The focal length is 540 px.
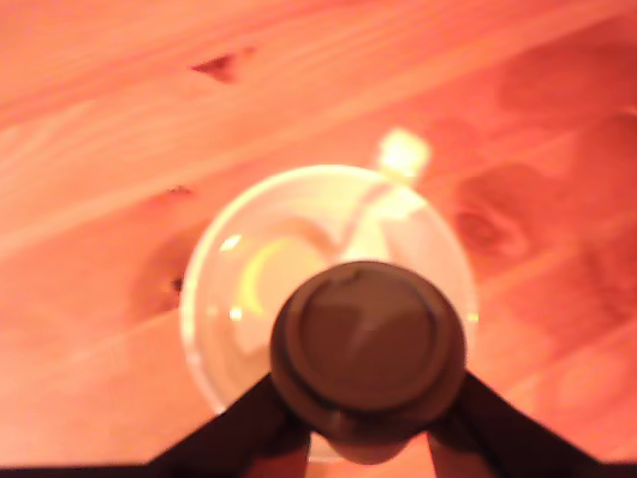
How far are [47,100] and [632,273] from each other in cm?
27.2

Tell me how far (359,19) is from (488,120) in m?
0.08

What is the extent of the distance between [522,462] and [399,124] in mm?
195

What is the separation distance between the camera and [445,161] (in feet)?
0.82

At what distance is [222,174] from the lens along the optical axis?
23.3 centimetres

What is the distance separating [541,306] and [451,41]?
5.23 inches

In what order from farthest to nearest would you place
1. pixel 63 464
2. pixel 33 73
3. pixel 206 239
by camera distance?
pixel 33 73 → pixel 63 464 → pixel 206 239

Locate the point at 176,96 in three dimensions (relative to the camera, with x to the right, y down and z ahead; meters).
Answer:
(-0.061, -0.061, 0.235)

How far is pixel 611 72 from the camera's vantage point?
0.883 feet

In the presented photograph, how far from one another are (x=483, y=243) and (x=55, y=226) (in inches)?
7.13

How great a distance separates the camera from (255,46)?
244 millimetres

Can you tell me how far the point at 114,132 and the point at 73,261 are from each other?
55mm

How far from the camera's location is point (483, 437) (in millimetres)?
82

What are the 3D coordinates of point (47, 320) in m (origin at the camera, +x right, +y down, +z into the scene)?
(-0.104, 0.031, 0.215)

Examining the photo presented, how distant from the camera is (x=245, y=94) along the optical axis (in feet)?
0.79

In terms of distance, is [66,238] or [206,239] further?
[66,238]

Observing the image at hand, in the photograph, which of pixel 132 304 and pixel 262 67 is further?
pixel 262 67

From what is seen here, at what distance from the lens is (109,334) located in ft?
0.71

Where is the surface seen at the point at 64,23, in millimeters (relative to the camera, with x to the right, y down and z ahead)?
(-106, -90, 233)

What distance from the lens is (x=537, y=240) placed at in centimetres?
25.0

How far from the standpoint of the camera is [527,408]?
0.778 feet

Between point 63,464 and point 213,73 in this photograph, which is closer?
point 63,464

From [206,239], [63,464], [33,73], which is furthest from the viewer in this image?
[33,73]
